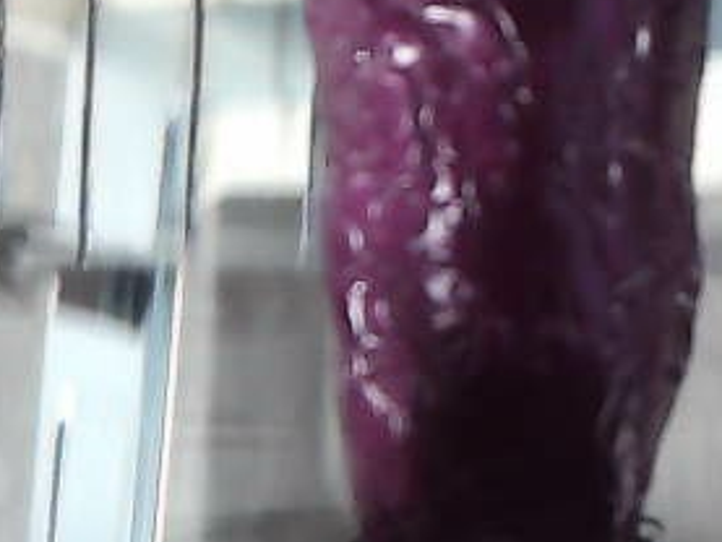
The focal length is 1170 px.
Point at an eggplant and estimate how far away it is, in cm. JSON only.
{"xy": [499, 207], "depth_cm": 8.7}
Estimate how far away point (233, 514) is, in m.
0.27
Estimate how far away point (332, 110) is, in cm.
9.2
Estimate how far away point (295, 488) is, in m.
0.27
